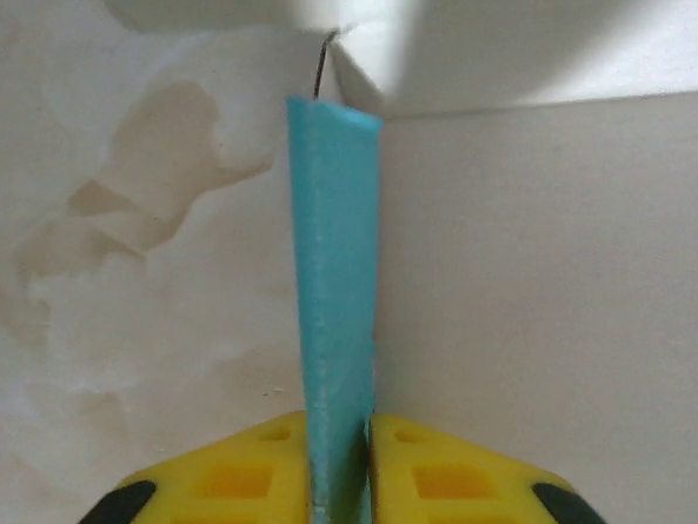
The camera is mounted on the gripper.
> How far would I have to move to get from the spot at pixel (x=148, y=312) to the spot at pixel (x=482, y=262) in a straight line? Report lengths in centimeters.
Looks like 7.3 centimetres.
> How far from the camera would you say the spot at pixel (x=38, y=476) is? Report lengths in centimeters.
11.0 centimetres or so.
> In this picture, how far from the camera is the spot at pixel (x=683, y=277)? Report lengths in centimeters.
Somewhere near 9.1 centimetres.
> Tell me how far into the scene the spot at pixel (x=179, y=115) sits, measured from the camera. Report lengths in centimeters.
It's about 9.5 centimetres away.
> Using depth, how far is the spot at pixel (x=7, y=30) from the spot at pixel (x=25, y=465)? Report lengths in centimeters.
I get 10.0 centimetres.
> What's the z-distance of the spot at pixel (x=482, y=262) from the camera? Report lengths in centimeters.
It's 9.4 centimetres away.
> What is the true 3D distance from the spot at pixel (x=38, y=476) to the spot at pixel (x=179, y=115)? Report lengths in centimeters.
My estimate is 9.3 centimetres.
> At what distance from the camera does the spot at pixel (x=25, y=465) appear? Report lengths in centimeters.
Close to 11.0 centimetres.
